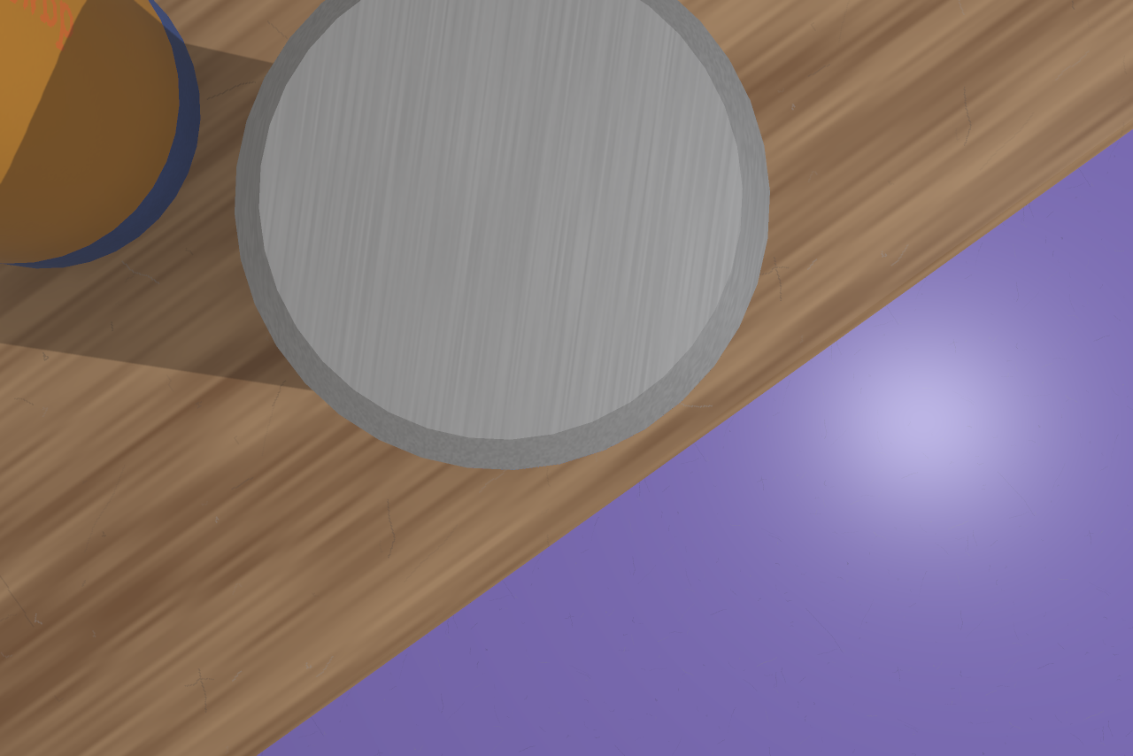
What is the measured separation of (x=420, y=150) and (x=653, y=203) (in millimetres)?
29

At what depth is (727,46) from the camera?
0.26m

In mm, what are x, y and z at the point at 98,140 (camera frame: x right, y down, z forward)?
(-84, -43, 215)

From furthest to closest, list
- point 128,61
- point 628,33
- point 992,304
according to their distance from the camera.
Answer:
point 992,304 → point 128,61 → point 628,33

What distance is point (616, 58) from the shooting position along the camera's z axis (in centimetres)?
14.3

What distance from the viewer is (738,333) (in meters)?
0.27

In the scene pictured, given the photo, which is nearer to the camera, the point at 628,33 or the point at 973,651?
the point at 628,33

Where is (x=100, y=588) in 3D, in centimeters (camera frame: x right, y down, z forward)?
(-10.4, 4.7, 26.5)

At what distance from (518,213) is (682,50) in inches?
1.09

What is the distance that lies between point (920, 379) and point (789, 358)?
37.43 inches

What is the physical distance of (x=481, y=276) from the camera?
14.3 cm

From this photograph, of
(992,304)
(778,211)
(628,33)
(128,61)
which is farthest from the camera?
(992,304)

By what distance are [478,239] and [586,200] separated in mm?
14

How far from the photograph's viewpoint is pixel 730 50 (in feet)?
0.87

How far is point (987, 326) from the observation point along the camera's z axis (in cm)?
116.8

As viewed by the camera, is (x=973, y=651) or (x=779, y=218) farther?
(x=973, y=651)

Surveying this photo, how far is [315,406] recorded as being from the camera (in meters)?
0.27

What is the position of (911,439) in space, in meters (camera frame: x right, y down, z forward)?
(0.338, 0.060, 1.169)

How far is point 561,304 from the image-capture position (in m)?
0.14

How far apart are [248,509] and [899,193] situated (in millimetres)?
161

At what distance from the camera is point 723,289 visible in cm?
14.3

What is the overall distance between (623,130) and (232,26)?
0.15 m

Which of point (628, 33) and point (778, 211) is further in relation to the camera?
point (778, 211)
